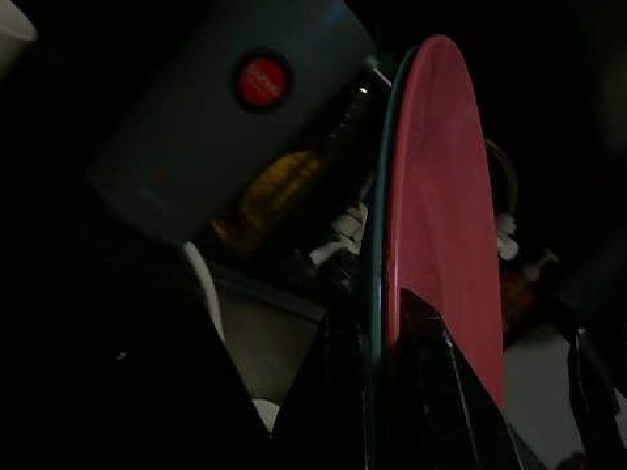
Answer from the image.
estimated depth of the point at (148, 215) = 40.6 cm.
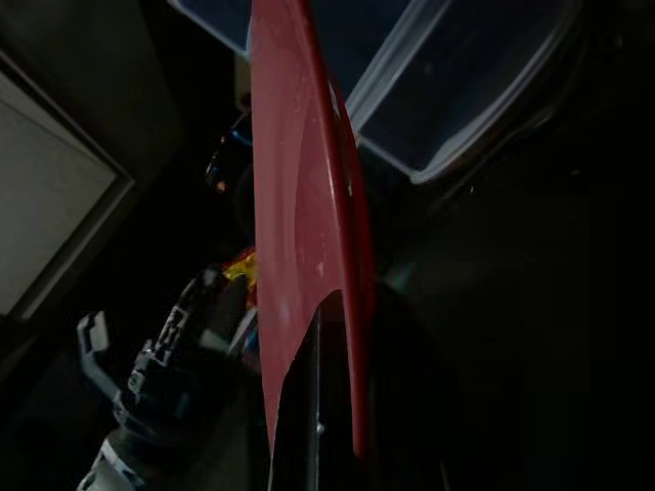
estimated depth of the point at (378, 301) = 8.1 cm.
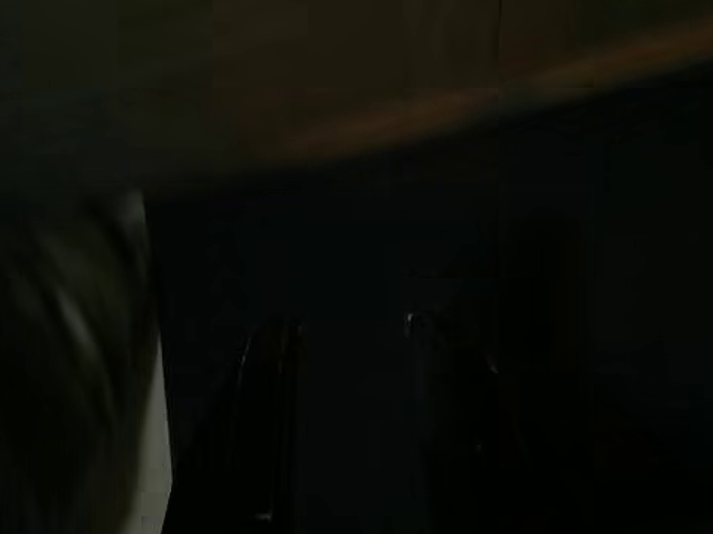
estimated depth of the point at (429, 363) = 9.2 cm.
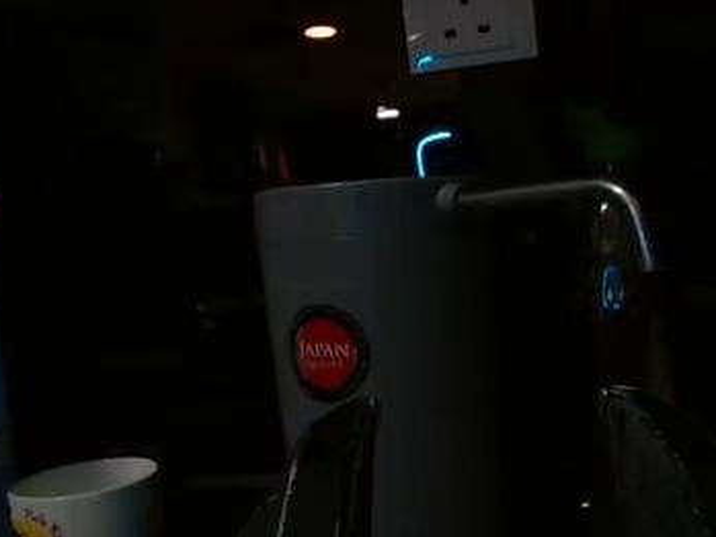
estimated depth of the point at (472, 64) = 52.8 cm.
